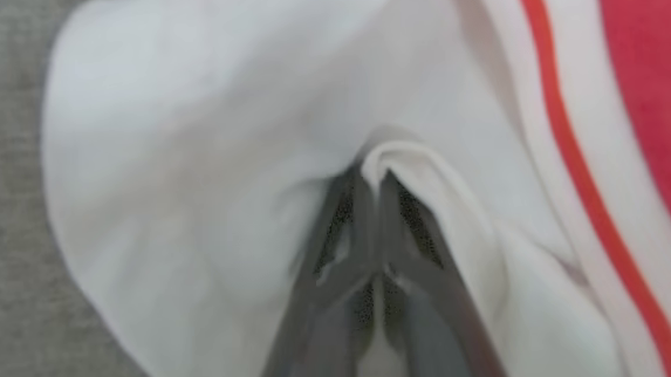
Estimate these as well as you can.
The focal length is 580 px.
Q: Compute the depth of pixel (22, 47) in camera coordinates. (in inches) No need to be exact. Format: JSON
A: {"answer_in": 3}
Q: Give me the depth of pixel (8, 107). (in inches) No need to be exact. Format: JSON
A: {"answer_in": 3}
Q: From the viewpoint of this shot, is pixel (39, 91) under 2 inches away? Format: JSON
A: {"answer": false}
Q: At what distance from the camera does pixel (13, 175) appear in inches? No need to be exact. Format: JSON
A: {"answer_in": 3}
